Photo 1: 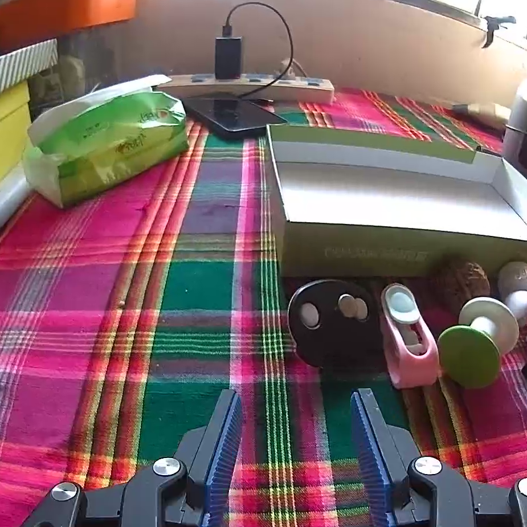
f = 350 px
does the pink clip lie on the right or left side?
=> right
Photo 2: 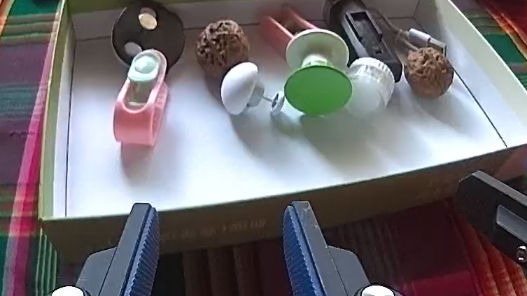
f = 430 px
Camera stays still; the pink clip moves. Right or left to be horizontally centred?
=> right
